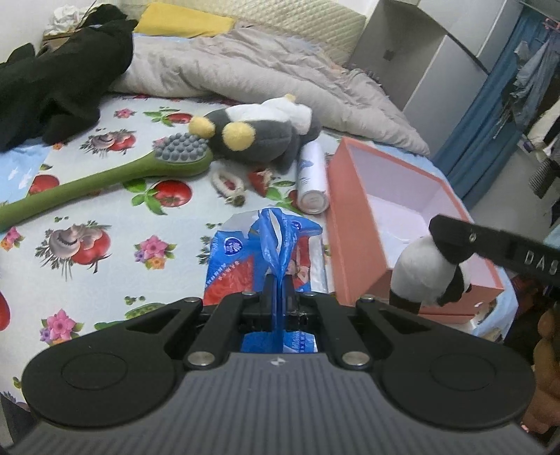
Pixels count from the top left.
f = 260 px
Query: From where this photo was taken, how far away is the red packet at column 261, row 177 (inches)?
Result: Roughly 18.8 in.
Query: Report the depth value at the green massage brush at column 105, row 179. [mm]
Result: Somewhere near 355 mm.
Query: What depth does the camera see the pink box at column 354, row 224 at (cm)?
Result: Its depth is about 38.3 cm.
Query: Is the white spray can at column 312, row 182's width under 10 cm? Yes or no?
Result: Yes.
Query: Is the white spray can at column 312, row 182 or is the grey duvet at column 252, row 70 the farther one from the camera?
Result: It's the grey duvet.
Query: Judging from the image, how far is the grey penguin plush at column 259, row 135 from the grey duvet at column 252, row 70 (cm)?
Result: Looks like 39.3 cm.
